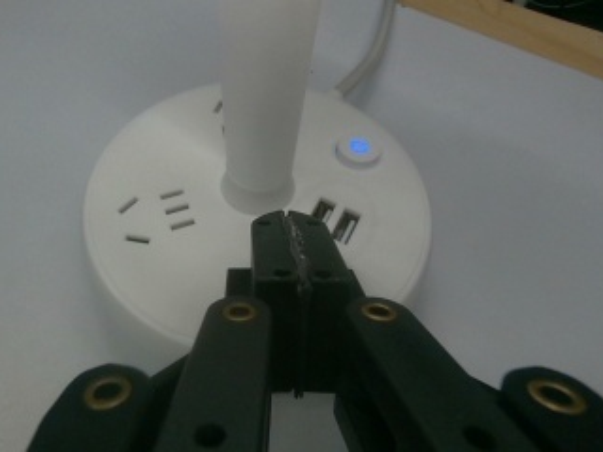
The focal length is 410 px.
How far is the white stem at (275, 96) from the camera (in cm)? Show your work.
Actual size ≈ 2.0 cm
Edges: (223, 96), (304, 96)
Size in pixels = 304 - 223 = 81 px
Depth = focal length * actual size / size in pixels = 410 * 2.0 / 81 = 10.1 cm
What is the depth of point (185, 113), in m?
0.156
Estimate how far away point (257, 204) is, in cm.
12.8
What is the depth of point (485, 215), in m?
0.170
